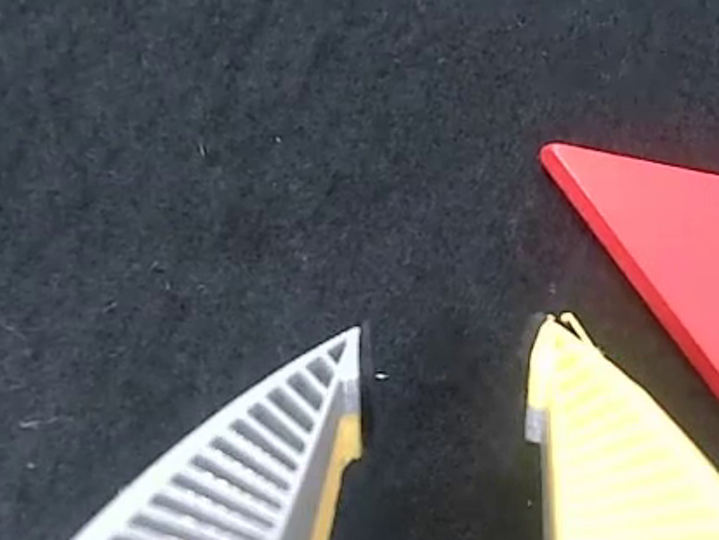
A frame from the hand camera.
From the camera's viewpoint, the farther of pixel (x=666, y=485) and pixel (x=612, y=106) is pixel (x=612, y=106).
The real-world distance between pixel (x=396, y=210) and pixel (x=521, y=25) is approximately 51 mm.
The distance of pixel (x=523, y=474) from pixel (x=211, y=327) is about 68 mm.
